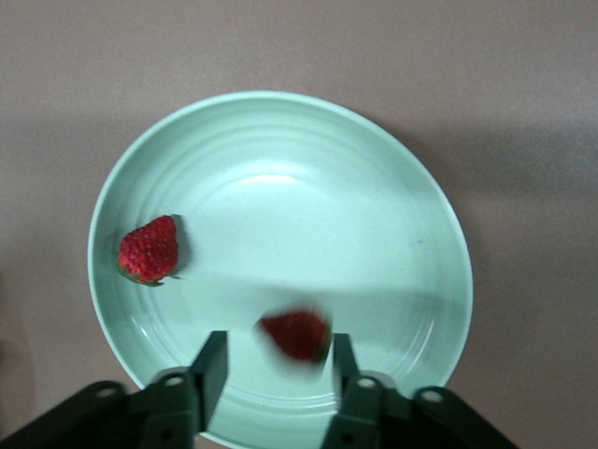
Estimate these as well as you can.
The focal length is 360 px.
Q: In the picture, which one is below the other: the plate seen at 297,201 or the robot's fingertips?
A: the robot's fingertips
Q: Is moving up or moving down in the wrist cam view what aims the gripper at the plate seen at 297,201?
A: up
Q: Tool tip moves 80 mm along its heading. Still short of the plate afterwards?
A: no
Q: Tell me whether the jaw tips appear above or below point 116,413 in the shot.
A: above
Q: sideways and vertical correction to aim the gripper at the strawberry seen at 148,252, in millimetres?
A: 69 mm to the left, then 48 mm up
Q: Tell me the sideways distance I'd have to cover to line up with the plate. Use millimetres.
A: 8 mm to the right
